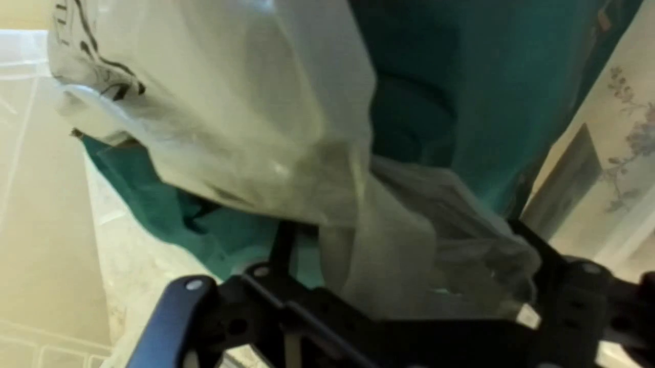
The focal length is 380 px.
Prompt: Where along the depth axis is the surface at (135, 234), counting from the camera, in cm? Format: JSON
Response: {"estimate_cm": 79.9}

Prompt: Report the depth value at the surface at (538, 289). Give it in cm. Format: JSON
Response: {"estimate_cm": 13.1}

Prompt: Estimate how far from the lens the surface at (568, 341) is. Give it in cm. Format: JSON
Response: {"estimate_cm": 7.8}

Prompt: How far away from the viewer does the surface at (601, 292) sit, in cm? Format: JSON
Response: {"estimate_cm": 10.4}

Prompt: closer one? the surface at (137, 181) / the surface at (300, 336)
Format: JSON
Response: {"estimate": "surface at (300, 336)"}

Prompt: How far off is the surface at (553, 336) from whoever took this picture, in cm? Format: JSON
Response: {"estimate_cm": 8.0}

